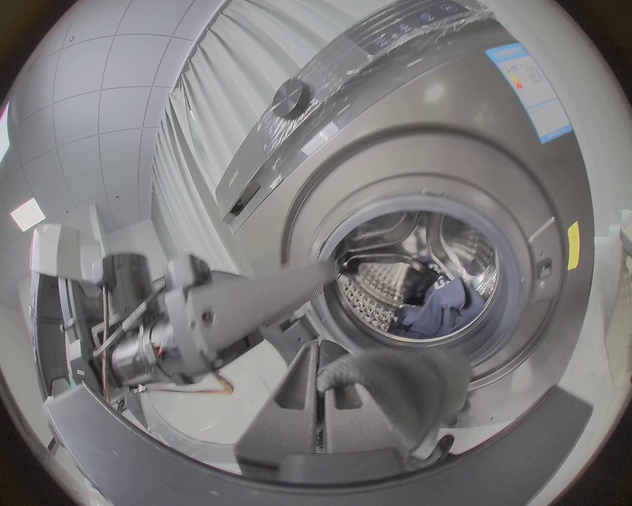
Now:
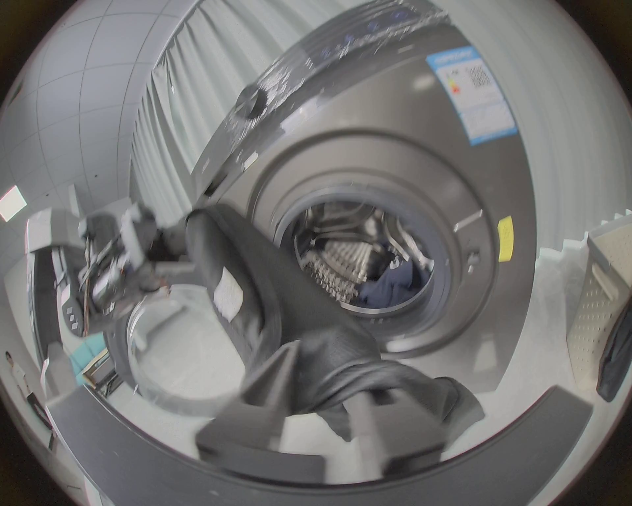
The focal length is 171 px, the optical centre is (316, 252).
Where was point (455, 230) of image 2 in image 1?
[530, 240]
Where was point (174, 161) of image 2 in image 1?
[196, 182]
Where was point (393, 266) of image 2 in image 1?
[438, 286]
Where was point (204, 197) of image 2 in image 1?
[231, 216]
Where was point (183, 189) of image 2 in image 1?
[205, 210]
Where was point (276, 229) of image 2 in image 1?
[320, 252]
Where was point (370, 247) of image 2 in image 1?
[407, 267]
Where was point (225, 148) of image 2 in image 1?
[258, 155]
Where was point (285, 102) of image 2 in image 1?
[336, 96]
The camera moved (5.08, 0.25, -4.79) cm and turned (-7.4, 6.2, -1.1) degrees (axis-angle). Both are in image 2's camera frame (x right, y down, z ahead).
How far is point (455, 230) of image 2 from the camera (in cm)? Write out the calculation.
In image 1: (530, 240)
Lens distortion: too large to triangulate
Depth by eye ~ 17.9 cm
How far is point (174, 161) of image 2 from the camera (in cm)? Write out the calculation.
In image 1: (196, 182)
Lens distortion: too large to triangulate
Depth by eye ~ 102.3 cm
